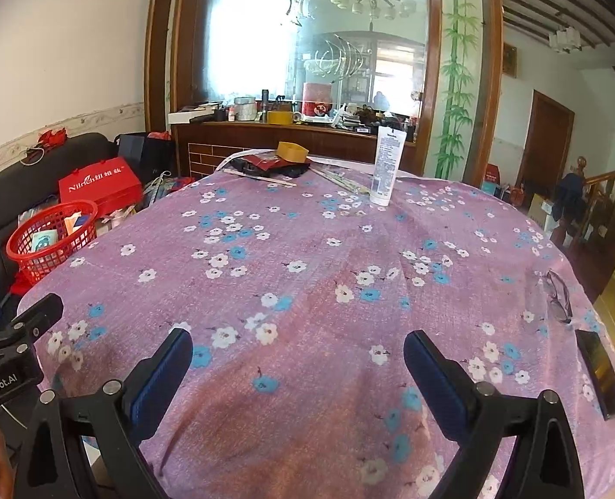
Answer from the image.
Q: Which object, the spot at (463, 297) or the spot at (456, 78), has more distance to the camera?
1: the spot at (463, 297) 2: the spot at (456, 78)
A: 2: the spot at (456, 78)
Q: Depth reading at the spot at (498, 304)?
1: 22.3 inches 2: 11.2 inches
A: 2: 11.2 inches
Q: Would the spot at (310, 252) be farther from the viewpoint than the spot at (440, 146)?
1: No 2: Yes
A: 1: No
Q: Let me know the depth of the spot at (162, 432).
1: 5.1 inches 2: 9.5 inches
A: 1: 5.1 inches
